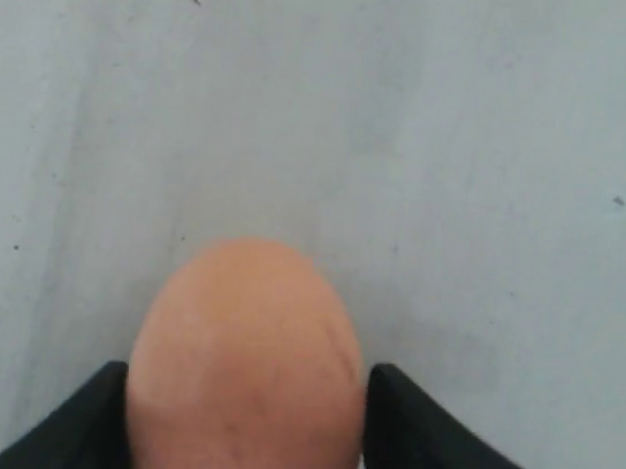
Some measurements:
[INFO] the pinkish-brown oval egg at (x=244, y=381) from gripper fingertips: 2.8 centimeters
